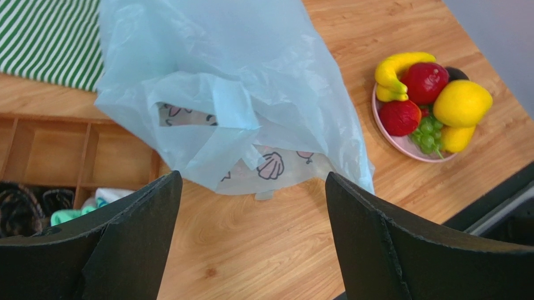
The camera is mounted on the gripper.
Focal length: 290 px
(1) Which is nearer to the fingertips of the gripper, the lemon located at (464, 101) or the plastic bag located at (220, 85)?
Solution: the plastic bag
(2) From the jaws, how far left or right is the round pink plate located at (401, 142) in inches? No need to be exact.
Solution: right by 10 in
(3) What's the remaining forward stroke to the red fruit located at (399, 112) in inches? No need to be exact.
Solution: 10 in
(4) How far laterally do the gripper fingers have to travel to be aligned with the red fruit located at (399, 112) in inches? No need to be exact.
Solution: right by 9 in
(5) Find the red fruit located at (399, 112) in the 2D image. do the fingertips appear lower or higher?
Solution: lower
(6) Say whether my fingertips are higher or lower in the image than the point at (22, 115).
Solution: lower
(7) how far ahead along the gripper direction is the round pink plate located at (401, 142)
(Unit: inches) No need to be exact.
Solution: 10 in
